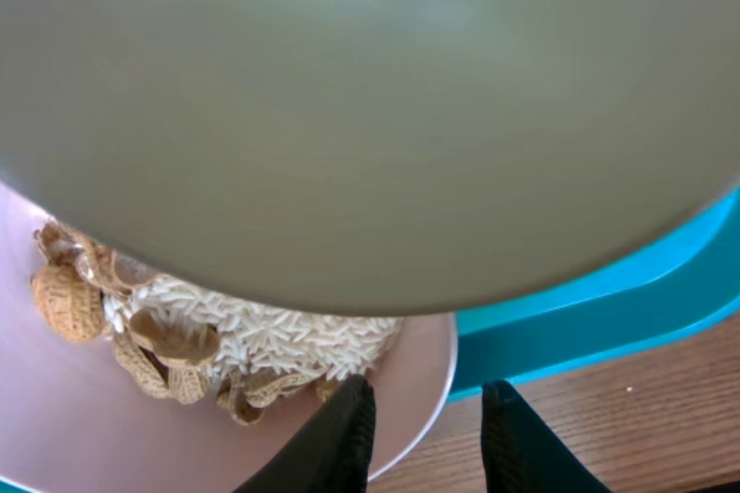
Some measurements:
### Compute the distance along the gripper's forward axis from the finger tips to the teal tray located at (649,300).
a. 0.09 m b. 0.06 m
b. 0.06 m

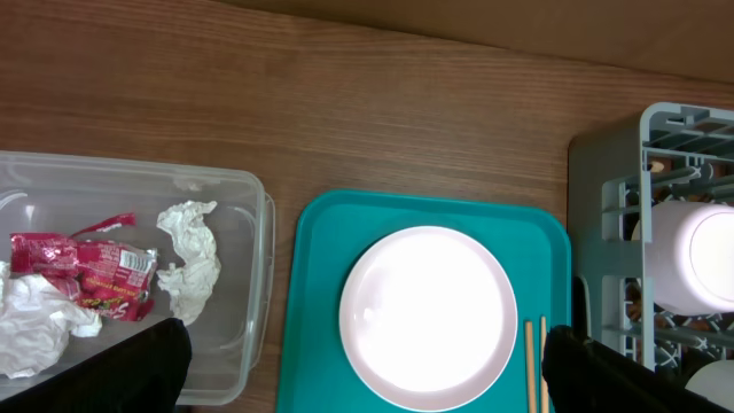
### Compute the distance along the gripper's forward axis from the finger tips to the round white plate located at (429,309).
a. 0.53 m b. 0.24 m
b. 0.24 m

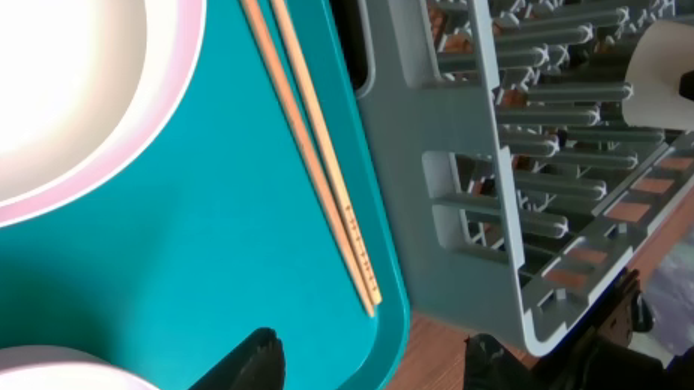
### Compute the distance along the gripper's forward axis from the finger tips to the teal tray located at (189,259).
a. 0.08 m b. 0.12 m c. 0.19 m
b. 0.12 m

